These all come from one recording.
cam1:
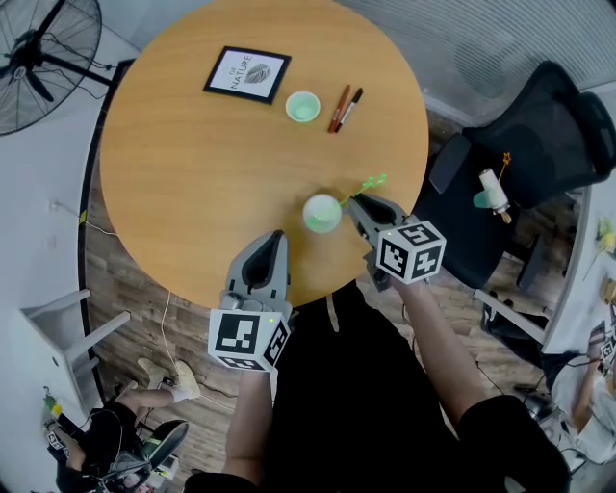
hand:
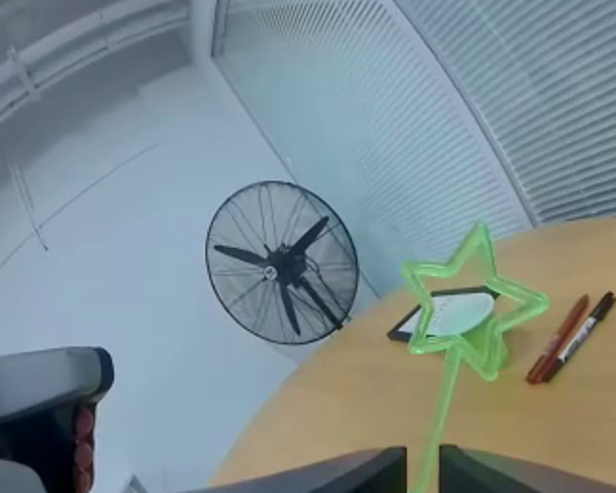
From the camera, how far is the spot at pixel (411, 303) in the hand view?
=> 0.64 m
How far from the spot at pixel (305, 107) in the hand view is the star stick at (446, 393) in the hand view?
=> 1.26 m
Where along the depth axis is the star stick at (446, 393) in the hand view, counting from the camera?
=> 0.28 m
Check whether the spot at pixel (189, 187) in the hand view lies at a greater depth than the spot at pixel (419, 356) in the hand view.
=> Yes
